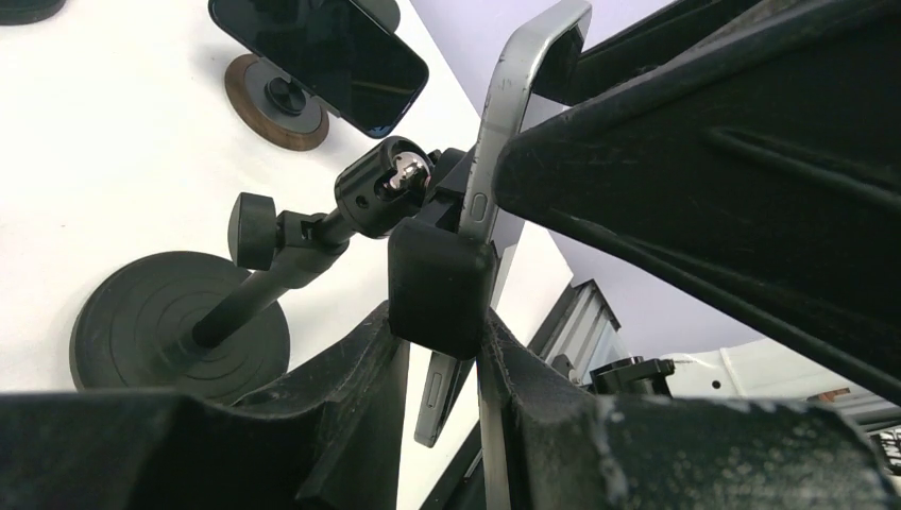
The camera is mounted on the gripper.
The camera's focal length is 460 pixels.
Between the low stand at (283, 114) and the black base plate at (133, 347), the object the gripper's fingertips would have to travel a shorter distance to reach is the black base plate.
Given the silver phone at (564, 20) and the black phone at (320, 39), the object closer to the gripper's fingertips is the silver phone.
